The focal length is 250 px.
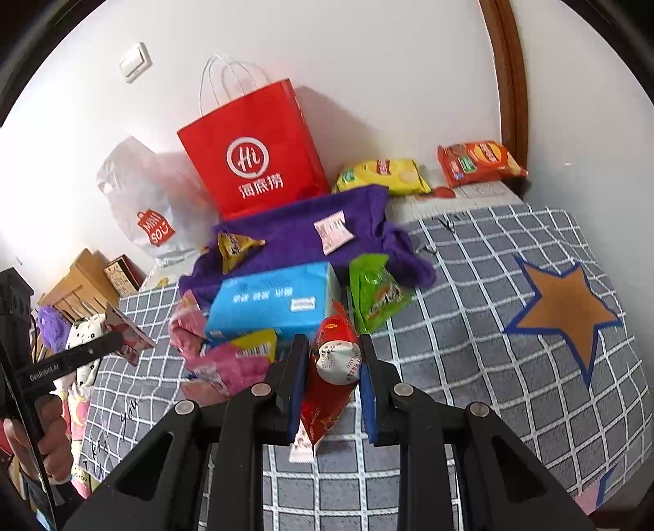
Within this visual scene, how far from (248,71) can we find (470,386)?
625mm

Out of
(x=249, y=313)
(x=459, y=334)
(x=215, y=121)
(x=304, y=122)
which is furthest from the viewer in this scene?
(x=304, y=122)

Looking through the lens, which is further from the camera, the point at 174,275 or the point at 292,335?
the point at 174,275

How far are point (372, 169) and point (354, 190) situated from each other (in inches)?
3.06

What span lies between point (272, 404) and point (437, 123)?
1.944 feet

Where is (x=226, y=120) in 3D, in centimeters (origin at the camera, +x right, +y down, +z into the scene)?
(-18.8, -28.0, 35.3)

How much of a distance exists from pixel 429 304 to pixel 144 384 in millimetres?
438

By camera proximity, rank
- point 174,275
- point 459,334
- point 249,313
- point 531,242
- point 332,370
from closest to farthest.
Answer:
point 332,370
point 459,334
point 249,313
point 531,242
point 174,275

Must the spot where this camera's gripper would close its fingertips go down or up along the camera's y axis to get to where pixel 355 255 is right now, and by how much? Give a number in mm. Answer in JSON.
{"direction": "up", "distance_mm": 69}

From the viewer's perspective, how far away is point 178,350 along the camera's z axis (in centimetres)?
30.2

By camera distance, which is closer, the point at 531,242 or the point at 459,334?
the point at 459,334

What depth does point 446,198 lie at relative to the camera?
42.2 cm

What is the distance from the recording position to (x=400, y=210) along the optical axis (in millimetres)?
426

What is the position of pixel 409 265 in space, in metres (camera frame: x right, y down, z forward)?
(0.094, -0.015, 0.299)

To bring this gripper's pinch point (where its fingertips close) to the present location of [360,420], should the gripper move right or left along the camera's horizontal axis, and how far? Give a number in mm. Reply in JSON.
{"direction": "right", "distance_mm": 24}

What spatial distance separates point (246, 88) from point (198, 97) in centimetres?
11.5

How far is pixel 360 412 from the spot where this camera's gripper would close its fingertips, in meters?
0.125

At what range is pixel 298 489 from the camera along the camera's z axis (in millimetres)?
171

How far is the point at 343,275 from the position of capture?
1.044 ft

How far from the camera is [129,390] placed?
0.290 metres

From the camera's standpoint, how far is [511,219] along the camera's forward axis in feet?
1.086

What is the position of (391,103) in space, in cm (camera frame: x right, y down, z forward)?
(12.3, -36.6, 42.6)

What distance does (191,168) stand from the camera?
1.649 feet

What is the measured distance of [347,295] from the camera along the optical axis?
1.055 feet

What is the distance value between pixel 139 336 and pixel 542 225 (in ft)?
1.839

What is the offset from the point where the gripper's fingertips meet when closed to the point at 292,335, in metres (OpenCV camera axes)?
(-0.043, 0.022, 0.126)

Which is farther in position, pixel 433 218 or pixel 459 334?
pixel 433 218
